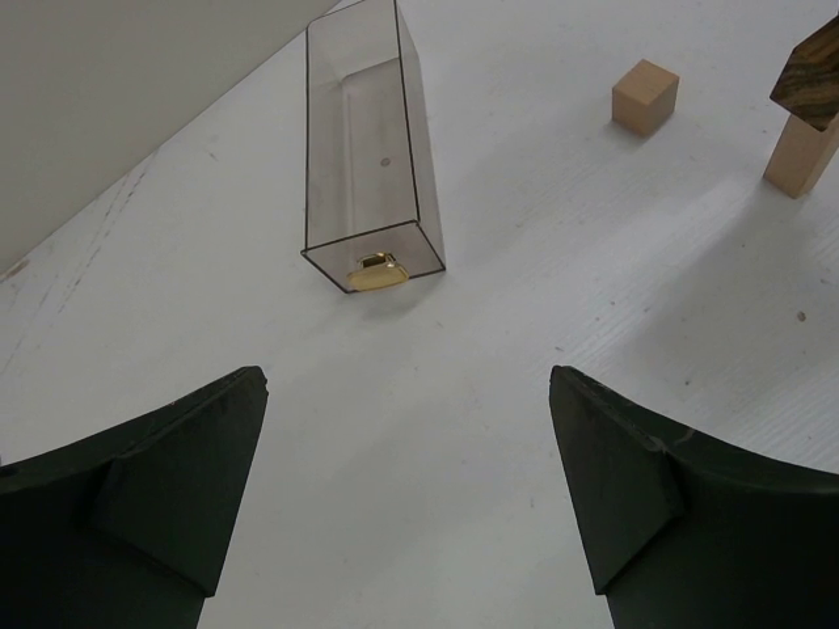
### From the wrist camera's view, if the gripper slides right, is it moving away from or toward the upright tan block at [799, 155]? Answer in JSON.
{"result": "toward"}

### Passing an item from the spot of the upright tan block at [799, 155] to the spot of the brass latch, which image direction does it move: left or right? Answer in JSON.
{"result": "left"}

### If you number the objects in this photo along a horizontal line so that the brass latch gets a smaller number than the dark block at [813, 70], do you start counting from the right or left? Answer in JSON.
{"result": "left"}

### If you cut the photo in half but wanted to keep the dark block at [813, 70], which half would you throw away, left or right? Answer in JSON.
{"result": "left"}

